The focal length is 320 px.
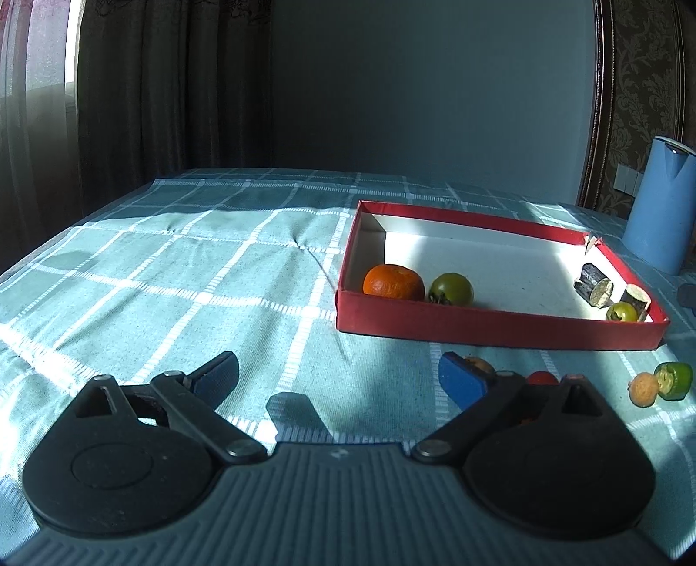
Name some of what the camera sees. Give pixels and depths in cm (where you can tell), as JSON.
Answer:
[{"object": "green tomato", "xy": [451, 288], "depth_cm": 22.0}, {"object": "red box", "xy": [500, 333], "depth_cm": 20.1}, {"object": "small green-yellow tomato", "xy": [622, 312]}, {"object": "orange mandarin", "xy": [394, 282], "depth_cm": 21.8}, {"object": "tan ball", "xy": [643, 389]}]

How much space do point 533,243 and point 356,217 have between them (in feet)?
0.741

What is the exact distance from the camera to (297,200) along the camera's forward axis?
456 millimetres

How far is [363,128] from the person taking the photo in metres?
1.138

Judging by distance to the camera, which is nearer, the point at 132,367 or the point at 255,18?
the point at 132,367

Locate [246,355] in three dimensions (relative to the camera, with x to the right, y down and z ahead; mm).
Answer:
(-58, 49, 191)

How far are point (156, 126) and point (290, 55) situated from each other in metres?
0.673

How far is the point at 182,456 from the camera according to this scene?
0.175 ft

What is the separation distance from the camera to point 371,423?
0.157 metres

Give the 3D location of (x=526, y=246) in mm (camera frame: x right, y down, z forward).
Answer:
(230, -37, 351)

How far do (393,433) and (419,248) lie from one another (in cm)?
22.2

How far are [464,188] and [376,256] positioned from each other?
0.397 m

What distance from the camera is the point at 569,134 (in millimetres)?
843

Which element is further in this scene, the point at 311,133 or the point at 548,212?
the point at 311,133

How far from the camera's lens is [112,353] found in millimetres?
179

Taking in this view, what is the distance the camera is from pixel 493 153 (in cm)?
100.8

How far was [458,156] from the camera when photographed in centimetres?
106.4

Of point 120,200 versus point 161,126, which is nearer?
point 120,200
